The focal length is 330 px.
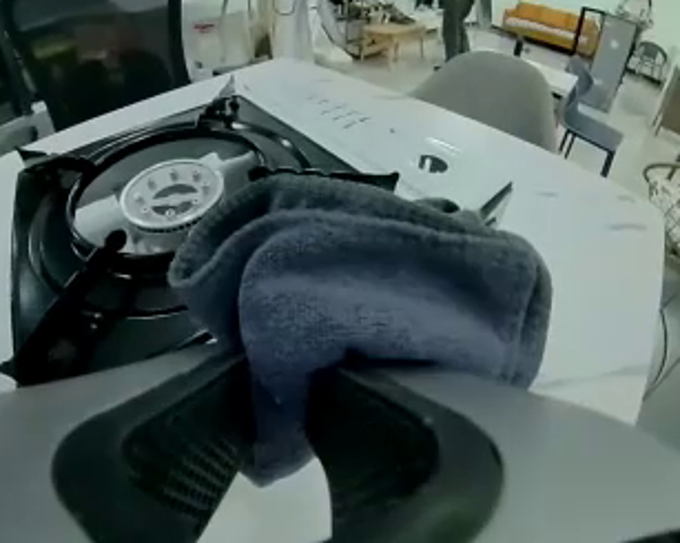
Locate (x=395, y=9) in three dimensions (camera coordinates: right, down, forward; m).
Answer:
(0.853, -3.335, 3.528)

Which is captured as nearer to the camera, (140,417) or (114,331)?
(140,417)

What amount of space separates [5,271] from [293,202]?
320 millimetres

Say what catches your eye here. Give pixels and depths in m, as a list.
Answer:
- bunched grey-blue cloth (366, 269): 0.096 m
- round silver burner plate (171, 193): 0.196 m

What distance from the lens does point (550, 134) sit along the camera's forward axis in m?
0.616

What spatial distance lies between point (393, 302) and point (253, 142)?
0.575 ft

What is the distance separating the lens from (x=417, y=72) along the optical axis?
3.242 m

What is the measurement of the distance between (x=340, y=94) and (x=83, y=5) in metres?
0.786

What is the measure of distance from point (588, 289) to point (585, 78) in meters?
2.383

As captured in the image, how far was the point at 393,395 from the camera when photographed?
0.081 metres

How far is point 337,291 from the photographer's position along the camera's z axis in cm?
9.3

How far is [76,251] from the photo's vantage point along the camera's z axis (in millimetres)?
153

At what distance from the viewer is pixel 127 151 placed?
0.679 ft

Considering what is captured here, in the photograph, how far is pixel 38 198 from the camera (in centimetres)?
17.3

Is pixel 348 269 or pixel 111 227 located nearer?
pixel 348 269

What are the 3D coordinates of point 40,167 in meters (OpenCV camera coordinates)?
(-0.221, -0.065, 0.182)

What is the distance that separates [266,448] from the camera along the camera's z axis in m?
0.115

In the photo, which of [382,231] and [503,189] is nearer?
[382,231]
